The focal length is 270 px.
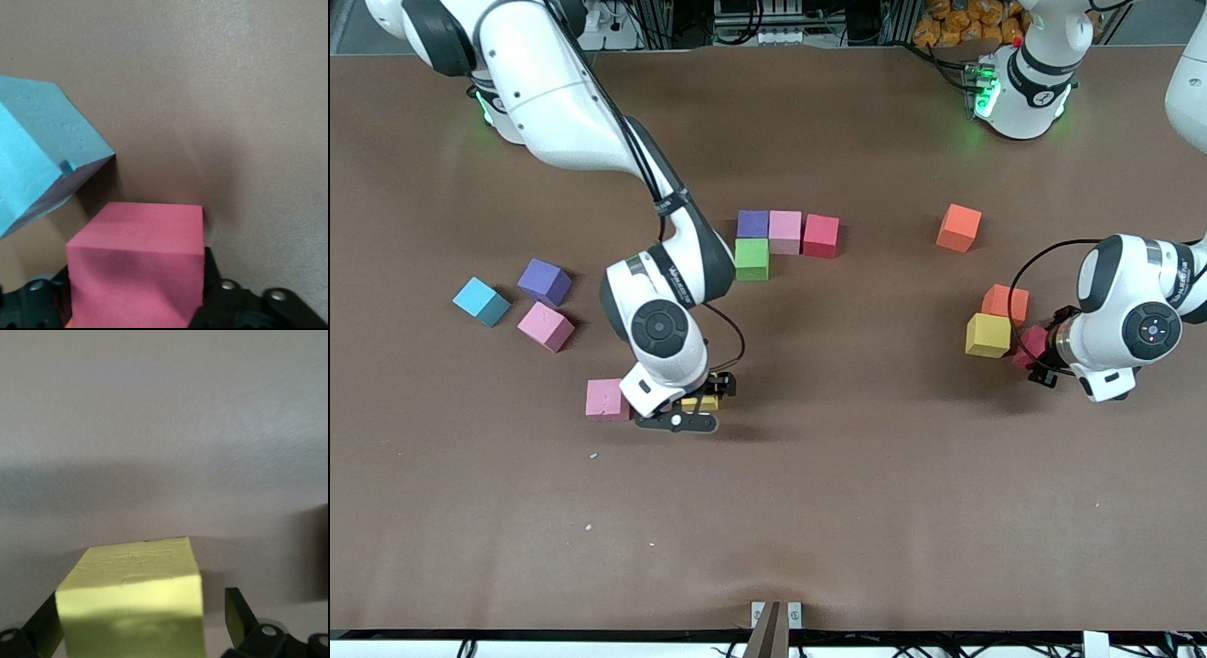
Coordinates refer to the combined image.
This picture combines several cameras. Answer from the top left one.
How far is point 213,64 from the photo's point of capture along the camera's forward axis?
0.15m

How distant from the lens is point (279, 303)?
101mm

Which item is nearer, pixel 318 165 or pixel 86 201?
pixel 318 165

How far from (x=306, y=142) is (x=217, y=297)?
0.308 feet

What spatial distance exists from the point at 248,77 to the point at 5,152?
0.13 m

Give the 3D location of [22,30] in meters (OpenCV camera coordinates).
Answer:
(-0.092, -0.086, 0.171)

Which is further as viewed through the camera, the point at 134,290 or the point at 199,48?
the point at 199,48

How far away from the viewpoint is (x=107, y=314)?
11.8cm

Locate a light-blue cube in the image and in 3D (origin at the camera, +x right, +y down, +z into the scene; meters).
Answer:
(14, 154), at (-0.069, -0.005, 0.120)

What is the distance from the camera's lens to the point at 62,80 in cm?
17.0

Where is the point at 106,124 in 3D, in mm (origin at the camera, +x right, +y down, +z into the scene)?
(-36, -25, 169)

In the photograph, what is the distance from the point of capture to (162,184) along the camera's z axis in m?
0.17

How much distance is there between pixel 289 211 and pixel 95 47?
0.15 meters

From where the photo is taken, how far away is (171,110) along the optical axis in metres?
0.16

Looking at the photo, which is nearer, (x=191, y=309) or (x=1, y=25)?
(x=191, y=309)

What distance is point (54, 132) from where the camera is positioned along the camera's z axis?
0.439ft

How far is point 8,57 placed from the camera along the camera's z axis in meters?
0.18

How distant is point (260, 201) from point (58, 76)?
0.15 m
